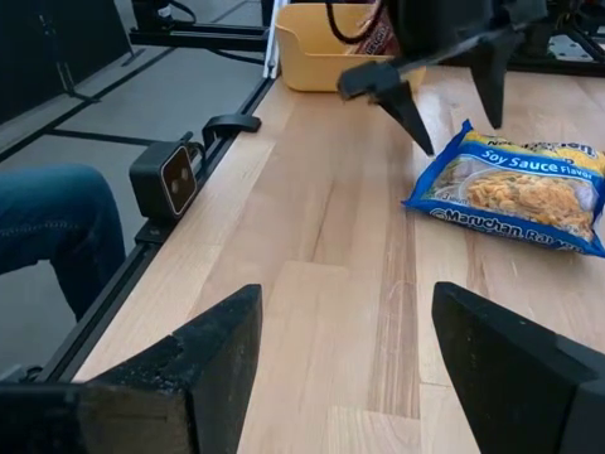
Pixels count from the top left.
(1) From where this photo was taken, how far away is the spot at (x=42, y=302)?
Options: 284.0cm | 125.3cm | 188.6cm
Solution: 125.3cm
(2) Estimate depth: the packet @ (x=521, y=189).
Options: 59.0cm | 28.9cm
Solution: 28.9cm
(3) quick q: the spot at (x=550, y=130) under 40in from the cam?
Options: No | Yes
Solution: Yes
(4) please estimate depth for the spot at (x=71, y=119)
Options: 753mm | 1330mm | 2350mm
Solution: 2350mm
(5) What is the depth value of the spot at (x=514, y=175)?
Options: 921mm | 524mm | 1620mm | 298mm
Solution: 298mm
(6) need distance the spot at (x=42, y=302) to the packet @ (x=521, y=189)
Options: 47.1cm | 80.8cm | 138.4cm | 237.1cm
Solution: 138.4cm
